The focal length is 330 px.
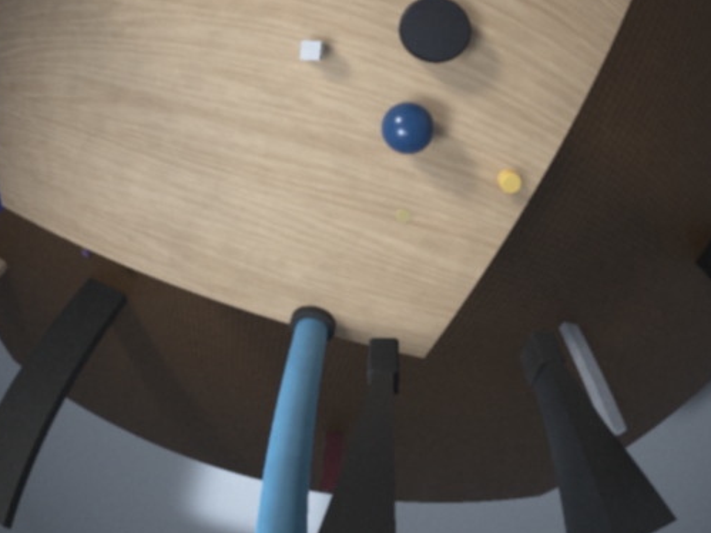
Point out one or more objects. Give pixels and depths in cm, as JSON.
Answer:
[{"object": "cylinder", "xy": [509, 181], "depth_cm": 41.1}, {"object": "can", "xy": [435, 29], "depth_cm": 29.5}, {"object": "block", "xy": [312, 50], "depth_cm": 33.3}, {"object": "ball", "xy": [408, 127], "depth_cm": 34.3}]

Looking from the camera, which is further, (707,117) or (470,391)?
(470,391)

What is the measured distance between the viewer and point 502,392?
190.3cm

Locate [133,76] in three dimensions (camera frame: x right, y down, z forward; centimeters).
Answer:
(-35.7, -28.5, 37.1)

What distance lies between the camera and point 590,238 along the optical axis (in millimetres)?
1181

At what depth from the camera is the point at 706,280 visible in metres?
1.233

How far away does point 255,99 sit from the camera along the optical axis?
15.54 inches

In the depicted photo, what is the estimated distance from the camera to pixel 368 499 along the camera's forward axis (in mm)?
70

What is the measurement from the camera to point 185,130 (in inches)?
16.73

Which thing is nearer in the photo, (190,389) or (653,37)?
(653,37)

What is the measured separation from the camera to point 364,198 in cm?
47.3

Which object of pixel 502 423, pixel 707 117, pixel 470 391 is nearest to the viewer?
pixel 707 117

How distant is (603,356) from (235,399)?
2585mm

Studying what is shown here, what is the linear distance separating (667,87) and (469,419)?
7.745 ft

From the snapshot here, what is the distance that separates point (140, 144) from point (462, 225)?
544mm

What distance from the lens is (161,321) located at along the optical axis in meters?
1.739

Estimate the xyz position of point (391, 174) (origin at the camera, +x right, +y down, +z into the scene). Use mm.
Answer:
(49, -129, 446)

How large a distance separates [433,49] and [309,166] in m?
0.231
